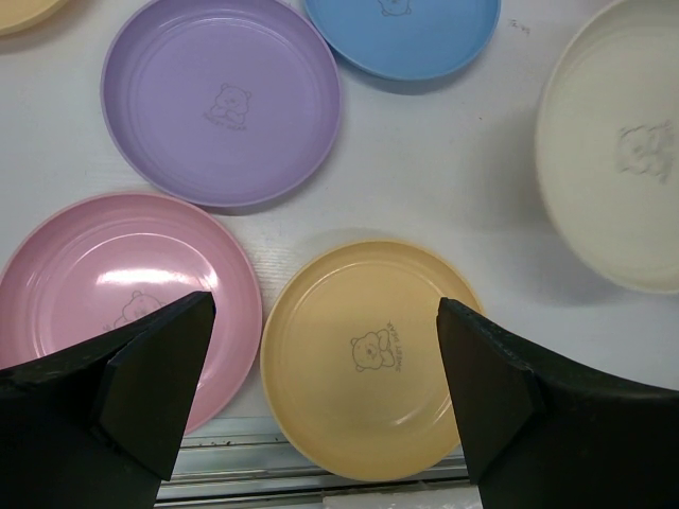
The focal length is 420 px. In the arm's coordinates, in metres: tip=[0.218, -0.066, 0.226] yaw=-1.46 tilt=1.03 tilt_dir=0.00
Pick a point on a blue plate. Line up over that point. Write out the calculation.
Blue plate: pixel (399, 39)
Spot straight below the gripper: (290, 311)
Gap right in the image ≈ 0.099 m
Gap up in the image ≈ 0.264 m
Image right, in the arm's axes = (cos(yaw), sin(yaw)) = (cos(-1.46), sin(-1.46)) = (0.111, -0.994)
Image up, in the arm's axes = (-sin(yaw), cos(yaw)) = (0.994, 0.111)
Move = gap right · image right + gap up · image up = 0.099 · (0.111, -0.994) + 0.264 · (0.994, 0.111) = (0.273, -0.069) m
Goal = tip + move = (0.218, -0.066) + (0.273, -0.069) = (0.491, -0.135) m
Length of the move = √(0.273² + (-0.069)²) = 0.282 m
Lined up already (within 0.02 m)? 0.282 ≥ 0.02, so no
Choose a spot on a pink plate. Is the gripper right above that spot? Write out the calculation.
Pink plate: pixel (114, 257)
Spot straight below the gripper: (290, 311)
Gap right in the image ≈ -0.145 m
Gap up in the image ≈ 0.042 m
Image right, in the arm's axes = (cos(yaw), sin(yaw)) = (cos(-1.46), sin(-1.46)) = (0.111, -0.994)
Image up, in the arm's axes = (-sin(yaw), cos(yaw)) = (0.994, 0.111)
Move = gap right · image right + gap up · image up = -0.145 · (0.111, -0.994) + 0.042 · (0.994, 0.111) = (0.026, 0.149) m
Goal = tip + move = (0.218, -0.066) + (0.026, 0.149) = (0.244, 0.083) m
Length of the move = √(0.026² + 0.149²) = 0.151 m
Lined up (within 0.02 m)? 0.151 ≥ 0.02, so no
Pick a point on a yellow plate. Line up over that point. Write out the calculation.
Yellow plate: pixel (354, 376)
Spot straight below the gripper: (290, 311)
Gap right in the image ≈ 0.057 m
Gap up in the image ≈ -0.057 m
Image right, in the arm's axes = (cos(yaw), sin(yaw)) = (cos(-1.46), sin(-1.46)) = (0.111, -0.994)
Image up, in the arm's axes = (-sin(yaw), cos(yaw)) = (0.994, 0.111)
Move = gap right · image right + gap up · image up = 0.057 · (0.111, -0.994) + (-0.057) · (0.994, 0.111) = (-0.050, -0.063) m
Goal = tip + move = (0.218, -0.066) + (-0.050, -0.063) = (0.168, -0.129) m
Length of the move = √((-0.050)² + (-0.063)²) = 0.080 m
Lined up already (within 0.02 m)? 0.080 ≥ 0.02, so no
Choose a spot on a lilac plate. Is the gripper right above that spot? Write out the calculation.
Lilac plate: pixel (223, 98)
Spot straight below the gripper: (290, 311)
Gap right in the image ≈ -0.065 m
Gap up in the image ≈ 0.188 m
Image right, in the arm's axes = (cos(yaw), sin(yaw)) = (cos(-1.46), sin(-1.46)) = (0.111, -0.994)
Image up, in the arm's axes = (-sin(yaw), cos(yaw)) = (0.994, 0.111)
Move = gap right · image right + gap up · image up = -0.065 · (0.111, -0.994) + 0.188 · (0.994, 0.111) = (0.180, 0.085) m
Goal = tip + move = (0.218, -0.066) + (0.180, 0.085) = (0.398, 0.019) m
Length of the move = √(0.180² + 0.085²) = 0.199 m
Lined up (within 0.02 m)? 0.199 ≥ 0.02, so no
